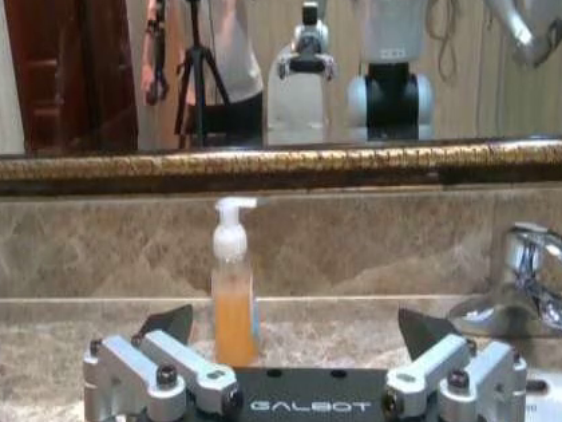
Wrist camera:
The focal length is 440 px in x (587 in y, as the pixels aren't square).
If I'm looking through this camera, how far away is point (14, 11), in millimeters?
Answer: 1136 mm or so.
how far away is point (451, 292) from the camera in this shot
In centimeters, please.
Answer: Close to 57.4 cm.
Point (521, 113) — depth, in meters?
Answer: 2.221 m from the camera.
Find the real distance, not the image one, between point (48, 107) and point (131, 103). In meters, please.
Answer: Looks like 0.364 m.
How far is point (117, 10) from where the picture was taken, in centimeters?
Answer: The camera is 178.4 cm from point (117, 10).
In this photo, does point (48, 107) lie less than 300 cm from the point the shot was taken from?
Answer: Yes
